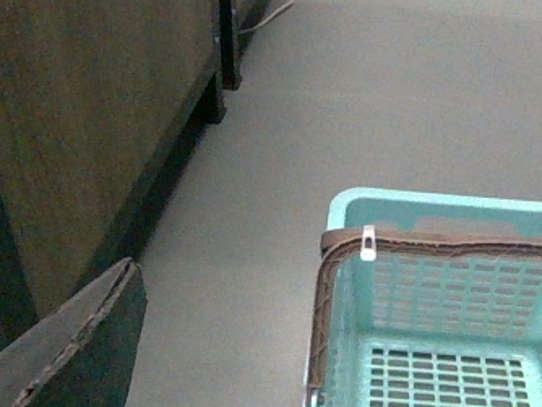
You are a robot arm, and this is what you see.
(1) The spot at pixel x=98, y=328 is it farther from camera than the spot at pixel x=91, y=164?
Solution: nope
(2) Estimate the distance from the camera to the spot at pixel x=83, y=177. Report lengths in inches.
Solution: 26.8
(3) How far is the spot at pixel x=434, y=286 from me, looking through this camera in inches?
Solution: 28.2
(4) the depth at the spot at pixel x=398, y=354 in inches?
Solution: 29.5
(5) distance from camera to the spot at pixel x=135, y=120 in inches?
Solution: 31.7
(6) Say the depth of the spot at pixel x=357, y=372. Report lengths in inches.
Solution: 28.8
(7) Quick check: how far is the spot at pixel x=98, y=328 from the spot at pixel x=434, y=286 in inches?
Solution: 26.2
